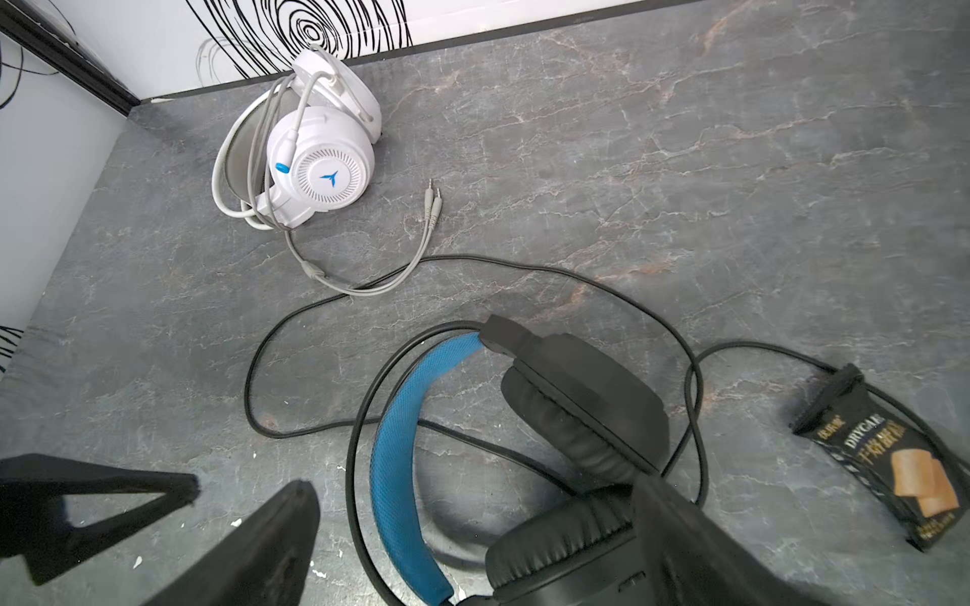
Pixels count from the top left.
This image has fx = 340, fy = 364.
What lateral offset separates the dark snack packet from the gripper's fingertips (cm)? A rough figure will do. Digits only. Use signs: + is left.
-23
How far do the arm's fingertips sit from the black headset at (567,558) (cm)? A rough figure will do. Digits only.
10
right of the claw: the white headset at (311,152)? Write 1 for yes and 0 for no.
0
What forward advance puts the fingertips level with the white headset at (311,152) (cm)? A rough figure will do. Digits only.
27
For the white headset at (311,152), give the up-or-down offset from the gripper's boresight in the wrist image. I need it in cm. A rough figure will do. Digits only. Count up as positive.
6
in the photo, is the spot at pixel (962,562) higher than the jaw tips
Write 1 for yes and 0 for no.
0
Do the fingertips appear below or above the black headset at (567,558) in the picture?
above
